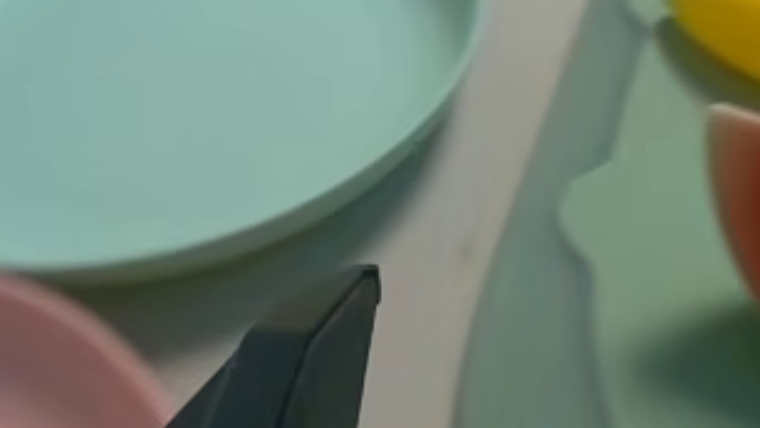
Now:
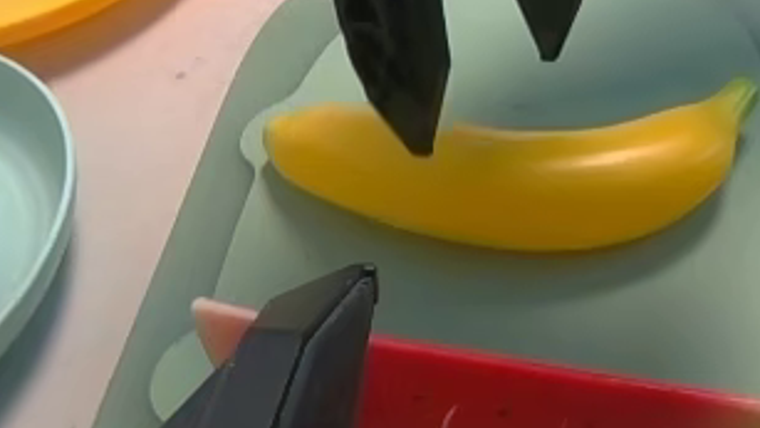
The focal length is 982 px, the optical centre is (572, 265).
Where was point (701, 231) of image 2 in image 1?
out of view
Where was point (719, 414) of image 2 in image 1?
out of view
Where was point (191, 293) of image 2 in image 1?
[587, 135]
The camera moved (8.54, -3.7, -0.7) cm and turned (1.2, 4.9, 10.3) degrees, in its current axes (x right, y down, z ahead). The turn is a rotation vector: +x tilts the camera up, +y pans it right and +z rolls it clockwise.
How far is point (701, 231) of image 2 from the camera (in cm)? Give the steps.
In image 1: out of view, so can't triangulate
Estimated depth: about 28.4 cm
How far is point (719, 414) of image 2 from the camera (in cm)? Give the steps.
In image 1: out of view, so can't triangulate
Estimated depth: about 16.9 cm
